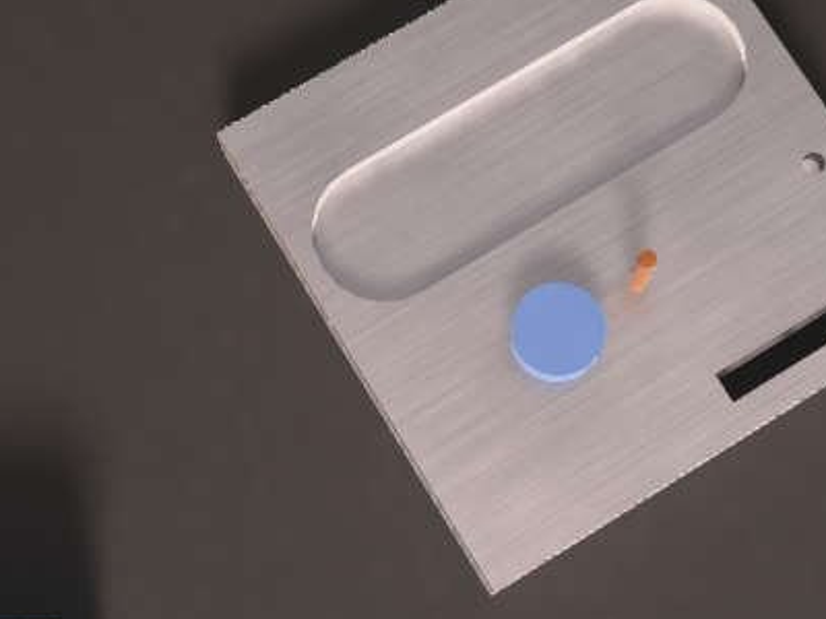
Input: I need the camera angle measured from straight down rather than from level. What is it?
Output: 12 degrees
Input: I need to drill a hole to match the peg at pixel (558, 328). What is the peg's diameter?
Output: 2.7 centimeters
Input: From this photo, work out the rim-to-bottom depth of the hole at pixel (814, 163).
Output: 0.7 centimeters
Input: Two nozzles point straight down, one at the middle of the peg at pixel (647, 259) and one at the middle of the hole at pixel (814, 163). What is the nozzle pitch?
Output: 6.6 centimeters
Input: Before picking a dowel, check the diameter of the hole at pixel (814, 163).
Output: 0.7 centimeters
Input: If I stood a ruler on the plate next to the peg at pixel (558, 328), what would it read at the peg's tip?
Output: 1.1 centimeters
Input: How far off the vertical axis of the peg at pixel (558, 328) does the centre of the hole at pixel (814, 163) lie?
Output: 9.5 centimeters
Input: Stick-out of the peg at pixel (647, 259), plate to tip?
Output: 3.1 centimeters
